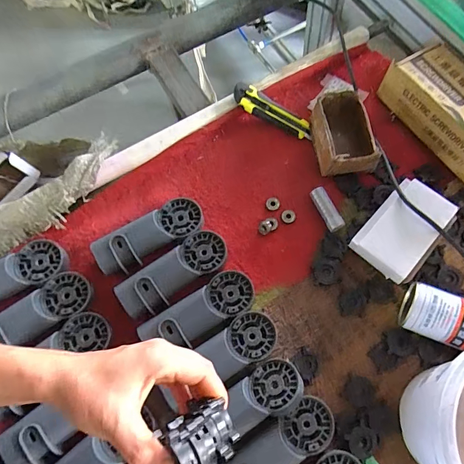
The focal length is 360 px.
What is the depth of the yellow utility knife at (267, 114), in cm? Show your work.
Edges: (233, 88), (310, 137)
Real size across the view ~ 15.6 cm
Size in pixels = sqrt((310 - 233)**2 + (137 - 88)**2) = 91 px
Depth = focal length * real size / size in pixels = 360 * 15.6 / 91 = 61.7 cm
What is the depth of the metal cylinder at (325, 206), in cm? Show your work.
Edges: (315, 188), (338, 229)
Real size across the view ~ 7.5 cm
Size in pixels = sqrt((338 - 315)**2 + (229 - 188)**2) = 47 px
Depth = focal length * real size / size in pixels = 360 * 7.5 / 47 = 57.4 cm
